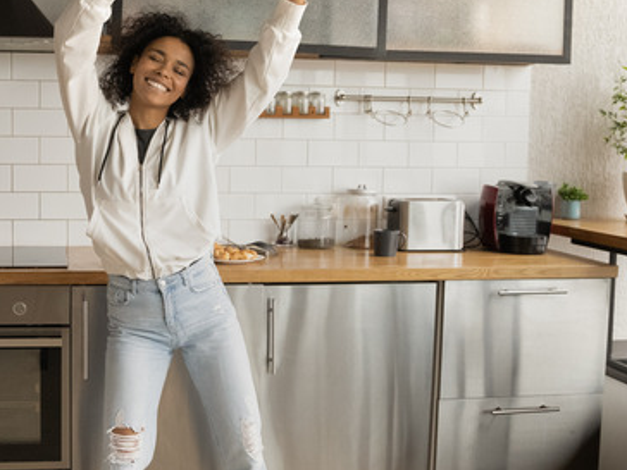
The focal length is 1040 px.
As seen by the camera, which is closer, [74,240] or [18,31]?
[18,31]

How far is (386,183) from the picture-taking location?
12.7ft

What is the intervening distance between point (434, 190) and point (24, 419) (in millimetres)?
1748

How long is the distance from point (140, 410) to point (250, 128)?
142 cm

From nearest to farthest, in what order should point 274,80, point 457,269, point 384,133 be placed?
point 274,80 → point 457,269 → point 384,133

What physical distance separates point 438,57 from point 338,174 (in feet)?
1.79

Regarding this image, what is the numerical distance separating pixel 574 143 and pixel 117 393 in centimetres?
219

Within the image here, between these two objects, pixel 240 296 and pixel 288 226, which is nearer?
pixel 240 296

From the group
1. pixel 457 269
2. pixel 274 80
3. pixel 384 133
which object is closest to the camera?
pixel 274 80

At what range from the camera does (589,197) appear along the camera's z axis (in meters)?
4.06

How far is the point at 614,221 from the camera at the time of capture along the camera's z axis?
395 cm

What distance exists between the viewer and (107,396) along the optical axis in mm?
2618

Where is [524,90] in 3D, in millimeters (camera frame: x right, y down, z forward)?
(772, -533, 3997)

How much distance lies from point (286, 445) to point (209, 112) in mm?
1086

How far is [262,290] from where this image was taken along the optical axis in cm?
310

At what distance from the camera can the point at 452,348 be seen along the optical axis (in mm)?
3291

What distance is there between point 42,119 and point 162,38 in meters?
1.11

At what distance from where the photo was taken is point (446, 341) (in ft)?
10.8

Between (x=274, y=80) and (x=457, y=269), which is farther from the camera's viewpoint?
(x=457, y=269)

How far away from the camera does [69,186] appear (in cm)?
358

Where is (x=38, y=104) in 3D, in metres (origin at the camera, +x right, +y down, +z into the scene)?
(-0.95, -0.46, 3.54)

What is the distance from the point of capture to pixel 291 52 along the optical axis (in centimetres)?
261

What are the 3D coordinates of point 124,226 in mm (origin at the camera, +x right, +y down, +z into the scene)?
(-468, -22, 2556)
